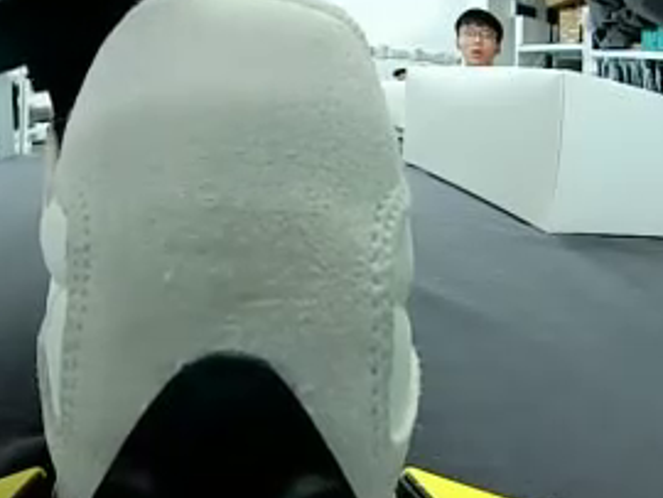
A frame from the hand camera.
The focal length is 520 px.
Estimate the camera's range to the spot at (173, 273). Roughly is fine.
approx. 7 cm

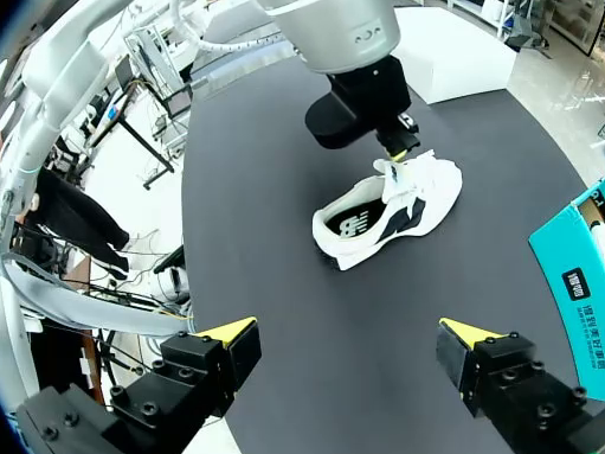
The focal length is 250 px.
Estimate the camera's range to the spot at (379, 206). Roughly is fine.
approx. 40 cm

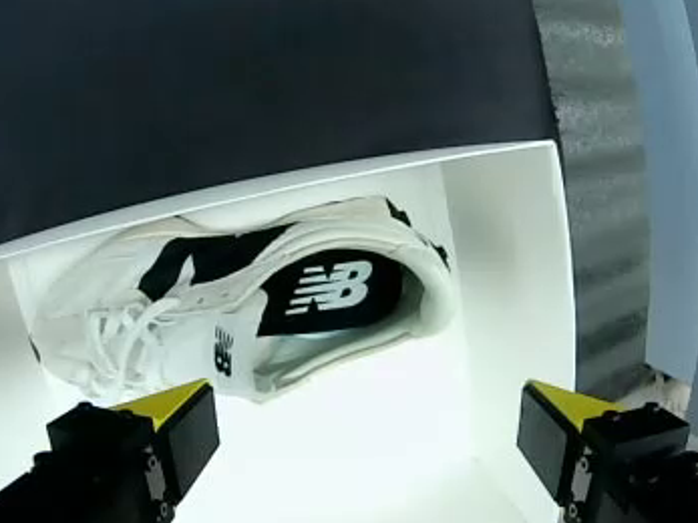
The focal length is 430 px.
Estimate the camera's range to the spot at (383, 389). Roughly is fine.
approx. 34 cm

